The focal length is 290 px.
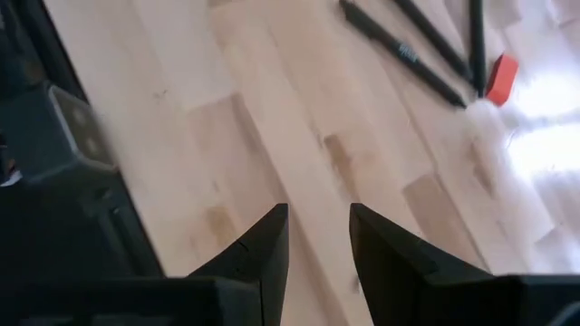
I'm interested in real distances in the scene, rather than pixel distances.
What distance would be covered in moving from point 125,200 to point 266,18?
0.167 m

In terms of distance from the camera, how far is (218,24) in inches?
8.57

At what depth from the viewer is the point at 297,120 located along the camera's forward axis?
222 millimetres

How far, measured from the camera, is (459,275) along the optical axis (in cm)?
5.7

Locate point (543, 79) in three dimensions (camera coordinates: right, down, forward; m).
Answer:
(0.260, -0.088, 0.306)

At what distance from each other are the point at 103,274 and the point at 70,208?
44 millimetres

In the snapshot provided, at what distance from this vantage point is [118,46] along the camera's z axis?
0.642 feet

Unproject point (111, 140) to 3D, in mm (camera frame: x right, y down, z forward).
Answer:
(-117, -14, 185)

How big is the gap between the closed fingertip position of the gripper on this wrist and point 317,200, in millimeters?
108

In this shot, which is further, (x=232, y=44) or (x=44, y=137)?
(x=232, y=44)

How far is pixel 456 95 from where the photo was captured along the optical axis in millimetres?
256

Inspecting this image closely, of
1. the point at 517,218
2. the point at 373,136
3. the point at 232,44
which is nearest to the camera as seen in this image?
the point at 232,44

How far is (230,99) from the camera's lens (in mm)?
211

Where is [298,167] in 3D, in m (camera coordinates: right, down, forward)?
(0.002, 0.003, 0.217)

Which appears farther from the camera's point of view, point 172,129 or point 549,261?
point 549,261

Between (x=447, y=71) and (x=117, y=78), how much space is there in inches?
10.67

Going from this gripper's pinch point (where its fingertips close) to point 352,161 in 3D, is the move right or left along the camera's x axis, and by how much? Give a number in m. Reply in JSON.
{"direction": "right", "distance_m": 0.034}

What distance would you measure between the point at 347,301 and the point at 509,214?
0.573 ft

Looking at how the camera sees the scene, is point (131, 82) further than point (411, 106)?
No

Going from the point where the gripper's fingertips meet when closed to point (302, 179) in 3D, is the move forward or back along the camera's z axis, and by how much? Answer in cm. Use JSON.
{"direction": "forward", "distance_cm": 10.7}

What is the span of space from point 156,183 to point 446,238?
227 mm

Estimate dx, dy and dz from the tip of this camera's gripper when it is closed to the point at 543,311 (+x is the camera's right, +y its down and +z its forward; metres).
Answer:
(0.020, 0.000, -0.073)

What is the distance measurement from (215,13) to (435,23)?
203 mm

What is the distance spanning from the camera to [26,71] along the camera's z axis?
170mm

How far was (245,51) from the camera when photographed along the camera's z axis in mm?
220

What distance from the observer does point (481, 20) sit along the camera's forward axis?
279mm

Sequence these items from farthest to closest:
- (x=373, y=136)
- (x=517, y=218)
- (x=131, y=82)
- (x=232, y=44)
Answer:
(x=517, y=218) → (x=373, y=136) → (x=232, y=44) → (x=131, y=82)
